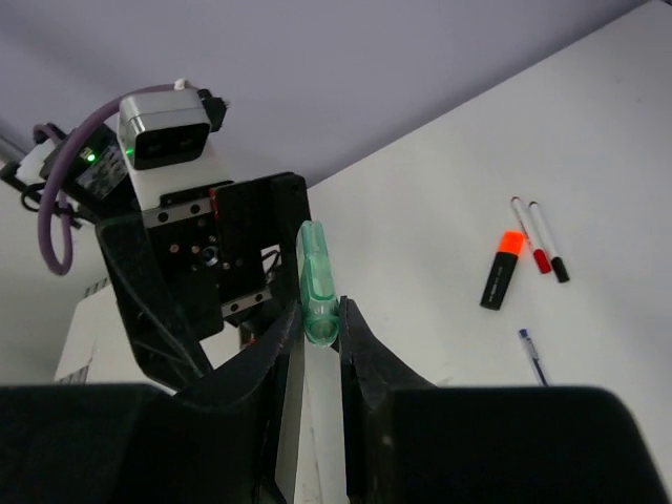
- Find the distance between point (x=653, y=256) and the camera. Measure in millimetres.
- Approx. 439 mm
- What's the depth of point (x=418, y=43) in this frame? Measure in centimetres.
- Approx. 66 cm
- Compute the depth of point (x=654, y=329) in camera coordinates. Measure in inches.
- Approx. 16 in
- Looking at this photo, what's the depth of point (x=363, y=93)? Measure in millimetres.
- Approx. 709 mm
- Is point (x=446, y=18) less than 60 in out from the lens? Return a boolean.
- True
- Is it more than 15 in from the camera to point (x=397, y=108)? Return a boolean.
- True
